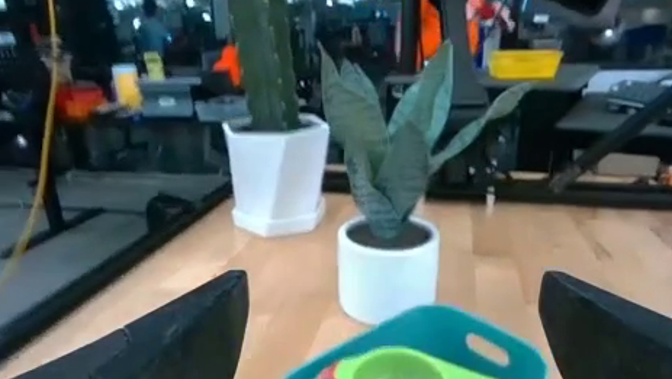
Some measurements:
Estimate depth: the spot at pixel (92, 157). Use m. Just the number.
4.155
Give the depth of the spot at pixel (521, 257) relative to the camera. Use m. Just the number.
0.556
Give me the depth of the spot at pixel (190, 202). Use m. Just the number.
0.698
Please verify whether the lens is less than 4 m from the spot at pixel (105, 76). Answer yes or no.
Yes
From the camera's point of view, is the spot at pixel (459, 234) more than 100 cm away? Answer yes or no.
No
